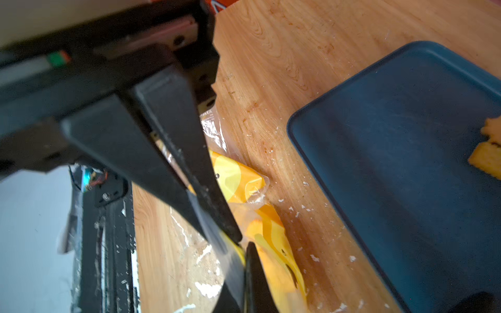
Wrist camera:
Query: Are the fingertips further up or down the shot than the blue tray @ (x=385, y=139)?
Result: Down
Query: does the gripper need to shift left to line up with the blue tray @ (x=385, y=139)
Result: No
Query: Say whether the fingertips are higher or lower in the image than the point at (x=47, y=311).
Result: Higher
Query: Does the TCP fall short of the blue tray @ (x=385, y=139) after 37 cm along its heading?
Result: No
